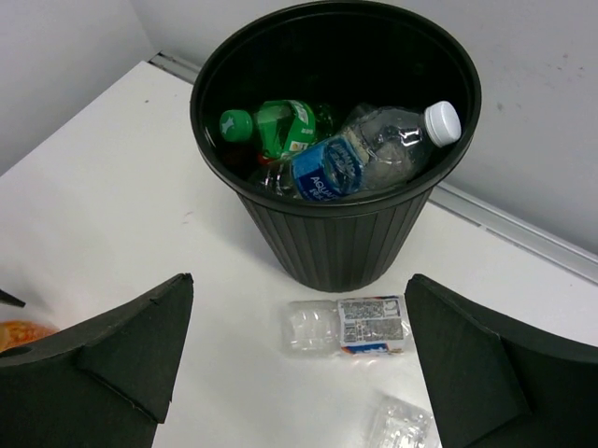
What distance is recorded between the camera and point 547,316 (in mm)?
460

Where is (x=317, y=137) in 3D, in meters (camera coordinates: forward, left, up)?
(0.405, -0.013, 0.100)

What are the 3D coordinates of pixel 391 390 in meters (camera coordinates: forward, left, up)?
(0.437, -0.103, -0.194)

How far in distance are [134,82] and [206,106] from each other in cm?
52.1

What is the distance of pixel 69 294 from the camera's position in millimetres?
530

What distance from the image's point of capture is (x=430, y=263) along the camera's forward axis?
0.507 metres

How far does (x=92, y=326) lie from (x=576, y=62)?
46.4 centimetres

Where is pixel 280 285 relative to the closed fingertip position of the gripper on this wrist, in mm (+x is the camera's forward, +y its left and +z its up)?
(361, 32, -57)

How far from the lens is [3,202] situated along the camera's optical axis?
0.622m

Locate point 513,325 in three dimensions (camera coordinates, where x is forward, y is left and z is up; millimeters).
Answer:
(91, -52, -24)

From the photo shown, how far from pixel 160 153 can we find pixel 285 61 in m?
0.349

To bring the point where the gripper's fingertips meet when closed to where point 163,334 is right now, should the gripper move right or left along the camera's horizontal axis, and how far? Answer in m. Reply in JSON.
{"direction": "left", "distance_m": 0.042}

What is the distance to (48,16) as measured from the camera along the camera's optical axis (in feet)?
2.243

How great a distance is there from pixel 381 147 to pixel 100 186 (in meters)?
0.523

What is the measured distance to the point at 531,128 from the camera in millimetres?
444

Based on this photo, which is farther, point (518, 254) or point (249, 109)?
point (518, 254)

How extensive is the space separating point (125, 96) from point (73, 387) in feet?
2.546

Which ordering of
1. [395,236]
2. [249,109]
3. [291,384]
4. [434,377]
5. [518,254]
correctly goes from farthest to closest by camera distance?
[518,254]
[291,384]
[249,109]
[395,236]
[434,377]

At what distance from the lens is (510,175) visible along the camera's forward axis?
0.513 meters

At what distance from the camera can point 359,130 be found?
303 mm

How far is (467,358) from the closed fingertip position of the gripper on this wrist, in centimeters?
7.1

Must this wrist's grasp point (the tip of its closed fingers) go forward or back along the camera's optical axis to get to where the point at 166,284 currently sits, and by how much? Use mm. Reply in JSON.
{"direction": "back", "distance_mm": 18}

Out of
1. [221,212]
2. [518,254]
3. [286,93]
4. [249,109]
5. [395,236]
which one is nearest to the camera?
[395,236]

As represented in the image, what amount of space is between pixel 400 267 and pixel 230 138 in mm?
294

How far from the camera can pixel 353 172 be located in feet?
1.042

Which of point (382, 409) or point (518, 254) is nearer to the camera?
point (382, 409)

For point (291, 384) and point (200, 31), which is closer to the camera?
point (291, 384)
